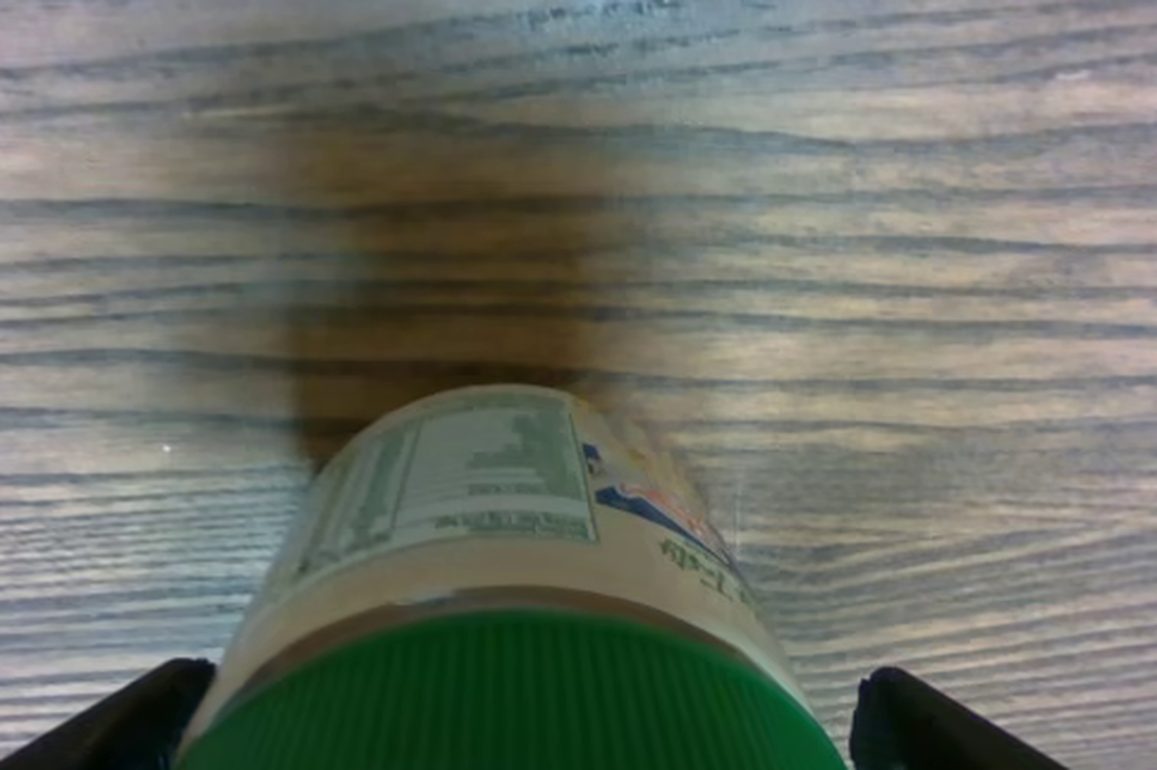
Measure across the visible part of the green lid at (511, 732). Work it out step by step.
True size ≈ 5.5 cm
Edge pixels: (209, 732), (823, 732)
Size in the image = 823 − 209 = 614 px
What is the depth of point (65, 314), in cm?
11.2
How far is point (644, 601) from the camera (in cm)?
7.1
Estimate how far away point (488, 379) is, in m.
0.119
